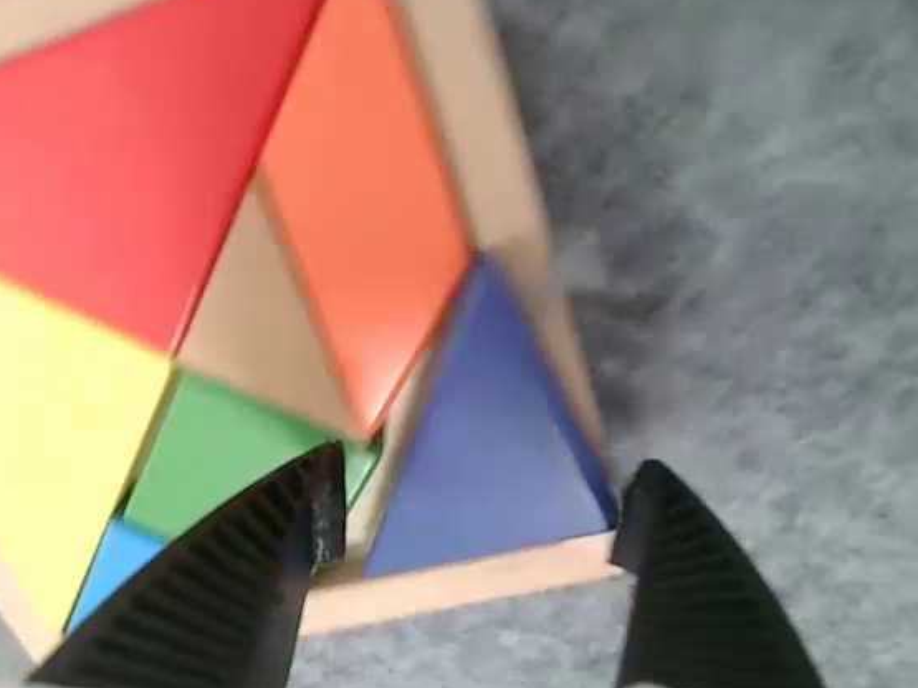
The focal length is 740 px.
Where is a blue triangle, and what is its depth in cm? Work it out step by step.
Pixel: (500, 473)
Opposite edges: (420, 415), (603, 478)
Size in the image = sqrt((603 - 420)**2 + (478 - 415)**2) = 194 px
True size ~ 3.3 cm
Distance from the camera = focal length * true size / size in the image = 740 * 3.3 / 194 = 12.6 cm
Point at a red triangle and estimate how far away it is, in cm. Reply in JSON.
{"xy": [85, 167], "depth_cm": 11.3}
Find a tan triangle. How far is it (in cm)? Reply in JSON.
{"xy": [253, 341], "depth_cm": 12.3}
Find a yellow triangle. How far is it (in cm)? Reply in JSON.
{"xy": [30, 401], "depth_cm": 13.3}
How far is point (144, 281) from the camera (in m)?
0.120
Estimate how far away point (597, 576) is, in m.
0.135
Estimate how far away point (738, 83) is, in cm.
10.8
